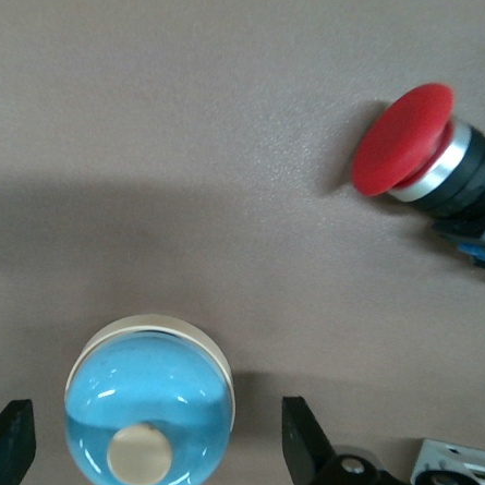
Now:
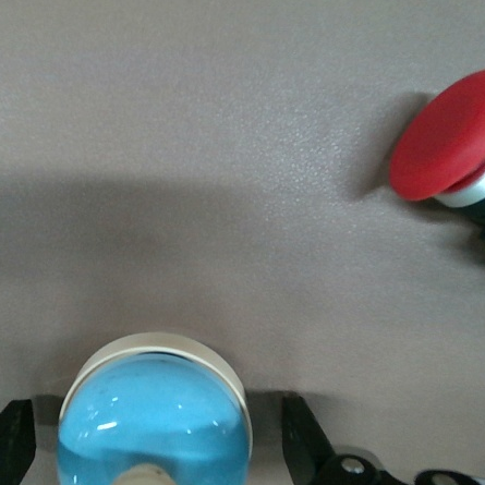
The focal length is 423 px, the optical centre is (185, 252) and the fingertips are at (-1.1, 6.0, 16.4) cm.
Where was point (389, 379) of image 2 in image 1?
[357, 354]
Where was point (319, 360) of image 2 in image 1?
[294, 337]
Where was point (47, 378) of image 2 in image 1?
[55, 356]
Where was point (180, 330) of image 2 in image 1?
[171, 312]
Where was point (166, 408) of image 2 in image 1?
[158, 378]
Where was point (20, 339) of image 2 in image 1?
[30, 322]
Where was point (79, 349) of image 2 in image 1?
[82, 330]
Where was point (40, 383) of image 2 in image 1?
[49, 360]
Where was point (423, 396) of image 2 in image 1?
[387, 369]
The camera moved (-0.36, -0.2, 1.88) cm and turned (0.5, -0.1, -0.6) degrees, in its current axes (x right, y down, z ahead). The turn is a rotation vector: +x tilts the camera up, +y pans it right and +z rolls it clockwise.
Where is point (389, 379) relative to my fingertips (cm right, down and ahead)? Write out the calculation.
In image 1: (357, 354)
Lens distortion: small
With the camera's turn undone = (357, 354) rotated by (-0.5, 0.1, 0.6) degrees = (357, 360)
Parallax in x = 357 - 389 = -32 px
Pixels from centre = 357 - 185 = 172 px
Depth = (focal length · move right - pixels from centre · move ahead) / parallax = (423 · (-0.36) - 172 · 1.88) / (-32) = (-152.28 - 323.36) / (-32) = -475.64 / (-32) = 14.9 cm
Right of the camera = (x - centre x) · depth / focal length = (389 - 185) · 14.9 / 423 = 7.2 cm
Down from the camera = (y - centre y) · depth / focal length = (379 - 252) · 14.9 / 423 = 4.5 cm
From the fingertips = (right, down, depth) - fingertips = (7.2, 4.5, 14.9) - (-1.1, 6.0, 16.4) = (8.3, -1.5, -1.5) cm
Between the fingers? no
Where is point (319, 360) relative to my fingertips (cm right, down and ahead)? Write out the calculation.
In image 1: (294, 337)
Lens distortion: small
With the camera's turn undone = (294, 337) rotated by (-0.5, 0.1, 0.6) degrees = (294, 342)
Parallax in x = 294 - 319 = -25 px
Pixels from centre = 294 - 185 = 109 px
Depth = (focal length · move right - pixels from centre · move ahead) / parallax = (423 · (-0.36) - 109 · 1.88) / (-25) = (-152.28 - 204.92) / (-25) = -357.2 / (-25) = 14.3 cm
Right of the camera = (x - centre x) · depth / focal length = (319 - 185) · 14.3 / 423 = 4.5 cm
Down from the camera = (y - centre y) · depth / focal length = (360 - 252) · 14.3 / 423 = 3.7 cm
From the fingertips = (right, down, depth) - fingertips = (4.5, 3.7, 14.3) - (-1.1, 6.0, 16.4) = (5.6, -2.3, -2.1) cm
Between the fingers? no
